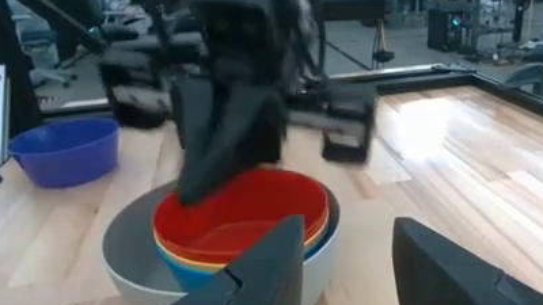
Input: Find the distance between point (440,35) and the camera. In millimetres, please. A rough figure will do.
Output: 4273 millimetres
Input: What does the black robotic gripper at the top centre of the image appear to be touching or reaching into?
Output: The stack of nested bowls
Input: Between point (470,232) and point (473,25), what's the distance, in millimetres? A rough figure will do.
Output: 4348 millimetres
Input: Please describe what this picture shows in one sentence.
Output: A black robotic gripper is positioned over a stack of nested, differently coloured bowls on a light wooden surface, with a purple bowl to the left and a workspace with equipment in the background.
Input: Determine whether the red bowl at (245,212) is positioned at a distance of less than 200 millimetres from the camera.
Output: no
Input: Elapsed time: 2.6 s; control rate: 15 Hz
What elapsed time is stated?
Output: 2.6 s
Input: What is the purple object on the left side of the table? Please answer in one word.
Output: Bowl
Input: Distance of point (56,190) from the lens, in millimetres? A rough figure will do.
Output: 528 millimetres
